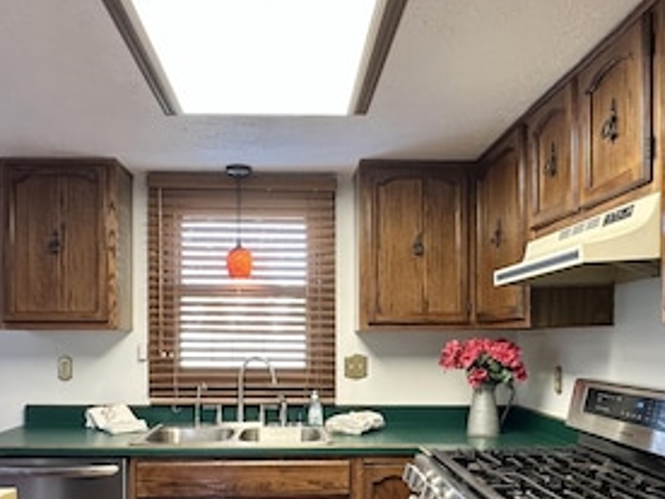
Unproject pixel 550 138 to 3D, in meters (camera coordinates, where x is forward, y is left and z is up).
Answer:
(2.26, -0.72, 0.35)

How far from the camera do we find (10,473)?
2.41 m

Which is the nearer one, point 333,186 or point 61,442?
point 61,442

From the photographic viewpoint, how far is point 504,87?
2206 millimetres

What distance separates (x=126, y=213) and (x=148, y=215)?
130 mm

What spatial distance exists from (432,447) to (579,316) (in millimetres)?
753

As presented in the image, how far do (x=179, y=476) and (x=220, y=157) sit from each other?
1.40 metres

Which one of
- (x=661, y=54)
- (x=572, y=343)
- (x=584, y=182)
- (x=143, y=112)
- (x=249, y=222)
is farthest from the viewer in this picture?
(x=249, y=222)

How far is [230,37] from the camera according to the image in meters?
1.76

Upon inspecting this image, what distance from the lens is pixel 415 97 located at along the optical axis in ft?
7.39

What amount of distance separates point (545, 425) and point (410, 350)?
73 centimetres

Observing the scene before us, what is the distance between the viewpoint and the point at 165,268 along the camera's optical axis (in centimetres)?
319

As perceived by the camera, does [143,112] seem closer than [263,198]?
Yes

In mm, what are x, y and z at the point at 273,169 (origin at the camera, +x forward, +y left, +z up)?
(3168, 293, 359)

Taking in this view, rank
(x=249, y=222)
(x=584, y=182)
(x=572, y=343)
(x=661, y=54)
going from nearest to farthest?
(x=661, y=54), (x=584, y=182), (x=572, y=343), (x=249, y=222)

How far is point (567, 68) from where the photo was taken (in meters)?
2.07

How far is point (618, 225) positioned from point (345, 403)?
5.98 feet

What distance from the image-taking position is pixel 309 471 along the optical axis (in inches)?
99.9

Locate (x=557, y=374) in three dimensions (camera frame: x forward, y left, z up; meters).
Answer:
(2.85, -0.99, -0.57)

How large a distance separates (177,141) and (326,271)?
1.00 metres

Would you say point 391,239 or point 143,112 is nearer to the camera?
point 143,112

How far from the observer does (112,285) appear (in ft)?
9.33

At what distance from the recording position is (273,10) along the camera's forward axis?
1.63 metres
